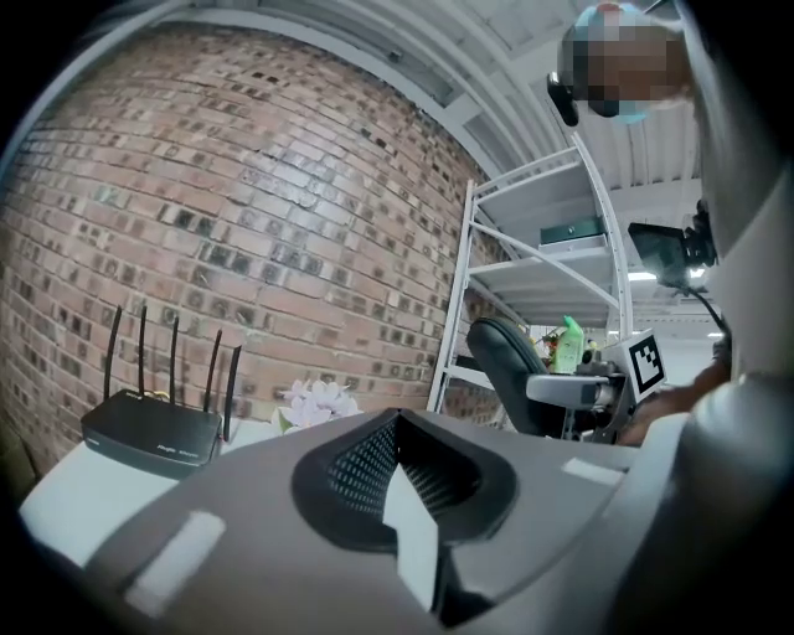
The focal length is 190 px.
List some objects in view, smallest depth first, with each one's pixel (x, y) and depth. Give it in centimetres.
black office chair: [500, 349], 18.2 cm
white flower: [300, 413], 24.4 cm
white flower: [345, 406], 27.8 cm
white flower: [324, 395], 29.1 cm
white flower: [298, 388], 29.9 cm

